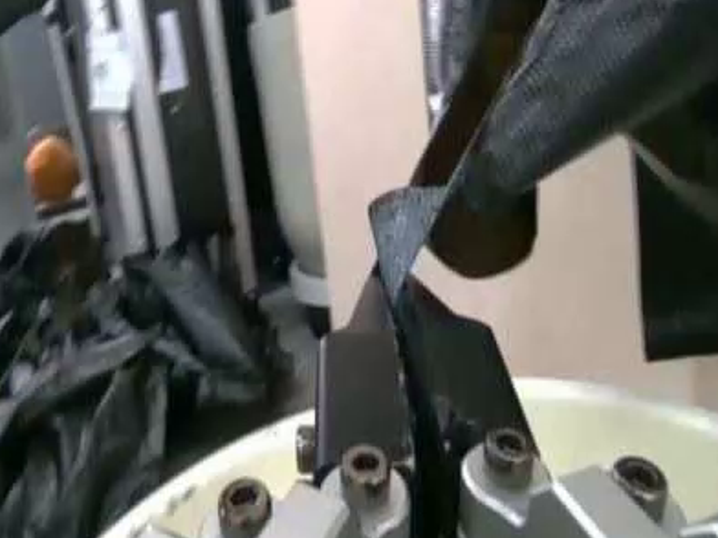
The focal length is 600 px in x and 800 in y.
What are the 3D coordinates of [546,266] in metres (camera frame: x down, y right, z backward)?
(-0.001, 0.162, -0.521)

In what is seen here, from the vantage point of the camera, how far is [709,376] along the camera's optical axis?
1.386 feet

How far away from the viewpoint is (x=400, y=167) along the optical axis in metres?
0.665

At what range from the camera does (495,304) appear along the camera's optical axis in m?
0.578

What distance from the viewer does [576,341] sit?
1.666 ft

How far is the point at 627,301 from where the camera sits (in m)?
0.465

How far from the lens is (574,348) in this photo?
1.676 feet

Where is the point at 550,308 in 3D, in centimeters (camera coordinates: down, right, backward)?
(2.6, 16.7, -52.6)

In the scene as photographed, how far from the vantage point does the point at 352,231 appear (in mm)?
757

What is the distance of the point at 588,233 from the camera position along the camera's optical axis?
48.3cm

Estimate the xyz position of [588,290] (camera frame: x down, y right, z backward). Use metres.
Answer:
(0.013, 0.186, -0.491)

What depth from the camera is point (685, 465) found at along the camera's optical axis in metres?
0.225
